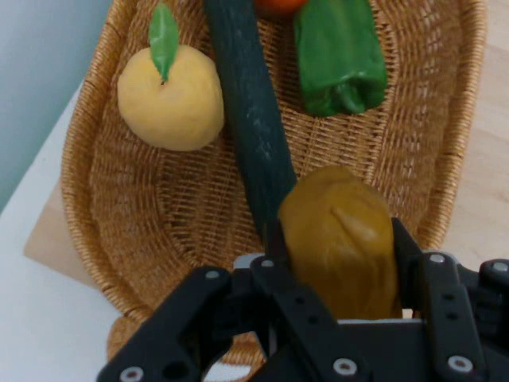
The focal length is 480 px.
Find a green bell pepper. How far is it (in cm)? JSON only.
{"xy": [339, 52], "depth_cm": 34.4}
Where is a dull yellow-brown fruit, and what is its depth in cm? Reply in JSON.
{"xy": [340, 242], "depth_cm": 16.6}
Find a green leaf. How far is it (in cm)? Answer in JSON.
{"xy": [164, 40], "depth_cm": 34.1}
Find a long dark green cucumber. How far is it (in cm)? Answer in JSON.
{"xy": [251, 111], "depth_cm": 33.8}
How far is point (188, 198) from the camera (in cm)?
39.5
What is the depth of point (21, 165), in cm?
41.5
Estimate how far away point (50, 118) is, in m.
0.422
